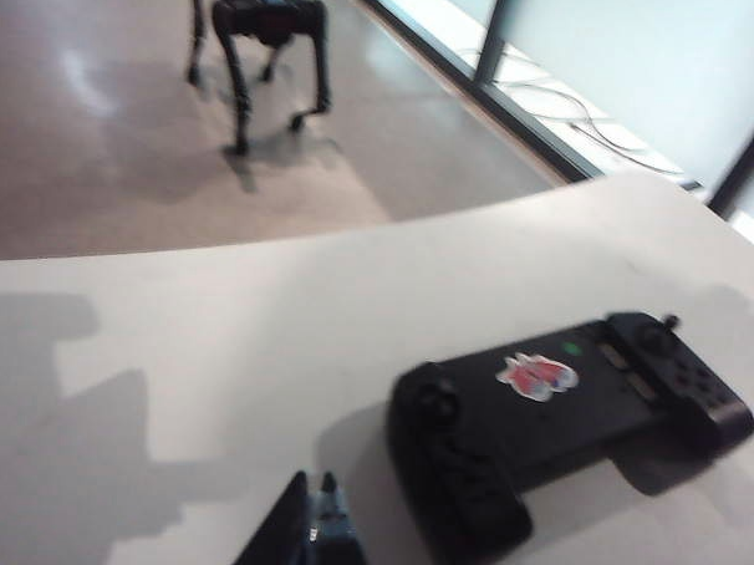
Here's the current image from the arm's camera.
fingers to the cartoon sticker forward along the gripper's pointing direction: 8.4 inches
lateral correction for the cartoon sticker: Right: 4.5 inches
